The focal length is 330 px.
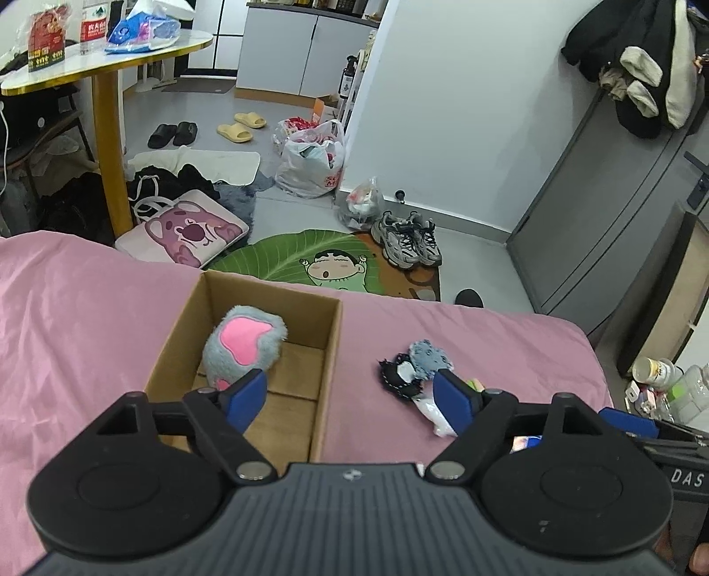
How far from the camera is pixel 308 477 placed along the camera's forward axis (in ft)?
0.19

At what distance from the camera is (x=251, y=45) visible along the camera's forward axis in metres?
1.71

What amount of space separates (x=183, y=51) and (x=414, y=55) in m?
0.83

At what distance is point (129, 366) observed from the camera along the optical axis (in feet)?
1.04

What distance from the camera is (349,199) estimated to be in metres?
1.29

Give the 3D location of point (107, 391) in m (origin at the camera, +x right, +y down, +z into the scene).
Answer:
(-0.278, 0.109, 0.289)

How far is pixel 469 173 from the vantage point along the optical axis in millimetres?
1307

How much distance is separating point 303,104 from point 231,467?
2.50 meters

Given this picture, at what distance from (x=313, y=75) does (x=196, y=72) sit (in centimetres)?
119.2

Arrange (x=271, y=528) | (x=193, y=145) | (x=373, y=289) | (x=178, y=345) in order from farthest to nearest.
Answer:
(x=193, y=145) > (x=373, y=289) > (x=178, y=345) > (x=271, y=528)

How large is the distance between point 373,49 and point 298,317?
117.8cm

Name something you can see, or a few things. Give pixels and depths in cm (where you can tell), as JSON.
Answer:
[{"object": "cardboard box", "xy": [330, 354], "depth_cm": 29.5}, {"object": "pink bedspread", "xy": [67, 319]}]

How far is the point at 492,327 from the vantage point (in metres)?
0.50

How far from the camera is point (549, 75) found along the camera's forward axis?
905 mm

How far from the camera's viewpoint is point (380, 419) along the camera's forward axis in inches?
14.41

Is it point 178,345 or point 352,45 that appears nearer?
point 178,345

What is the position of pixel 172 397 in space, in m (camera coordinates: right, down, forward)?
(-0.173, 0.098, 0.275)

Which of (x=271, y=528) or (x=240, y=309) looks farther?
(x=240, y=309)
